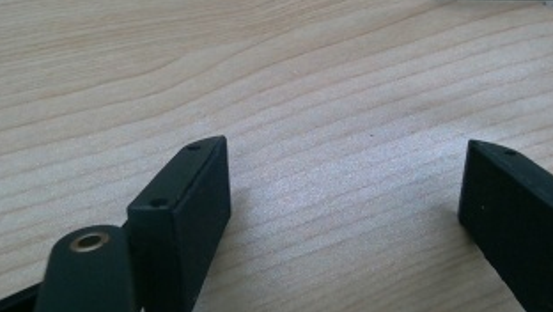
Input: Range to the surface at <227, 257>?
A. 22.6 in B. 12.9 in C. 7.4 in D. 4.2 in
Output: D. 4.2 in
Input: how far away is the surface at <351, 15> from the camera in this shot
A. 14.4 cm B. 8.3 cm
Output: A. 14.4 cm
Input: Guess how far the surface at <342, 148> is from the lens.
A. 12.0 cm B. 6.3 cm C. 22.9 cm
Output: A. 12.0 cm
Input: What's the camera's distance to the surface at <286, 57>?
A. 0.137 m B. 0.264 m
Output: A. 0.137 m
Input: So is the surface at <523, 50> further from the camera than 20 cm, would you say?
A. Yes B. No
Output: B. No
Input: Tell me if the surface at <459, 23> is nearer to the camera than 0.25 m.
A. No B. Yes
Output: B. Yes
